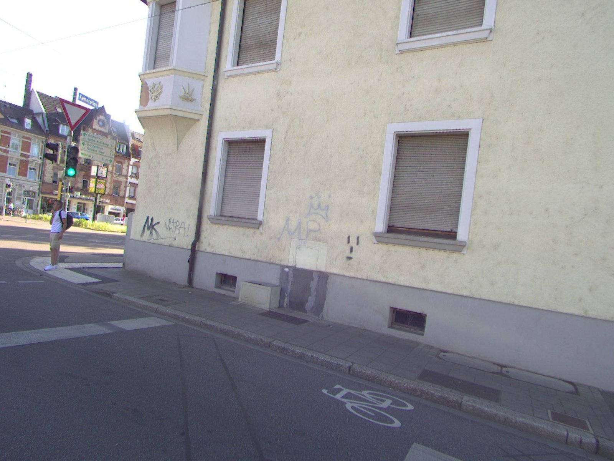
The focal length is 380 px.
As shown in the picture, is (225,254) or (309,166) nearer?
(309,166)

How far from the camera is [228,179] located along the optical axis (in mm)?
8864

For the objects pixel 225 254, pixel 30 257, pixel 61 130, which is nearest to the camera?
pixel 225 254

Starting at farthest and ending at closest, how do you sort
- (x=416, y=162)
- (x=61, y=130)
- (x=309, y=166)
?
(x=61, y=130) → (x=309, y=166) → (x=416, y=162)

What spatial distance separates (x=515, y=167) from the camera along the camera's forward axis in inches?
236

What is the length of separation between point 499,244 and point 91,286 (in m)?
7.86

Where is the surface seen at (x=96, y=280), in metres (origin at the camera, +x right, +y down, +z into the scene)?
(-4.92, 1.12, 8.53)

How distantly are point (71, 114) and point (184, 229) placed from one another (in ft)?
14.4

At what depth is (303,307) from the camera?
7394 mm

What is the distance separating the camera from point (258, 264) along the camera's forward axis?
315 inches

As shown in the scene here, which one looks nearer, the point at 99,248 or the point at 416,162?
the point at 416,162

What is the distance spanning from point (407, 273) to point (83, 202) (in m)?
63.1

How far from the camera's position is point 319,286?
731cm

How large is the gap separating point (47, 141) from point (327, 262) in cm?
6048

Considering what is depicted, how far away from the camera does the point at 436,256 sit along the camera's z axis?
643cm

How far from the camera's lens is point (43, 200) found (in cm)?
5341

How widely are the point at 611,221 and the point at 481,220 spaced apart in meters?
1.58

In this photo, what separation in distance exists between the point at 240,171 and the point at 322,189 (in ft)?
7.40

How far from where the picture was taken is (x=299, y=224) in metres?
7.68

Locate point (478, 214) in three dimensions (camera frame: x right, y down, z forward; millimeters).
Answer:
(2718, -239, 6199)

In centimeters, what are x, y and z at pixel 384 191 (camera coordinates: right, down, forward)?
(138, -67, 690)

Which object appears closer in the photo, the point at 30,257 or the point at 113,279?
the point at 113,279

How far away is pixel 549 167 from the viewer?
582cm
